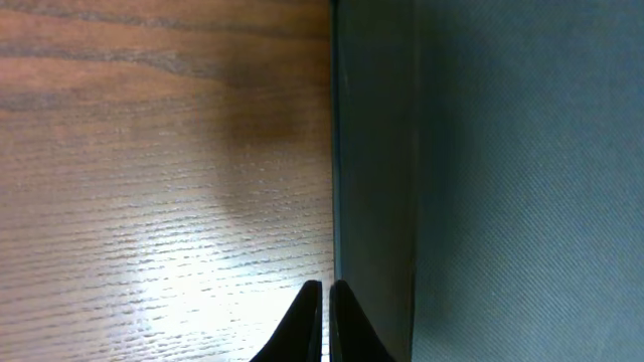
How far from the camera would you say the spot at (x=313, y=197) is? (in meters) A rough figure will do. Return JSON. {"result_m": 0.16}
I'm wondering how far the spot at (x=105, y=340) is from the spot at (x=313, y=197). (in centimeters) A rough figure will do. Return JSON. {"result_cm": 11}
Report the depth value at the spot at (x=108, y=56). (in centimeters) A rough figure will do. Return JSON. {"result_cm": 13}
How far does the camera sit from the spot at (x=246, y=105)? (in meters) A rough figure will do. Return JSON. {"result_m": 0.14}
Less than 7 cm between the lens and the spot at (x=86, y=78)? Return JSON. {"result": false}
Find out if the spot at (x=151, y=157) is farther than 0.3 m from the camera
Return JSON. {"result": false}
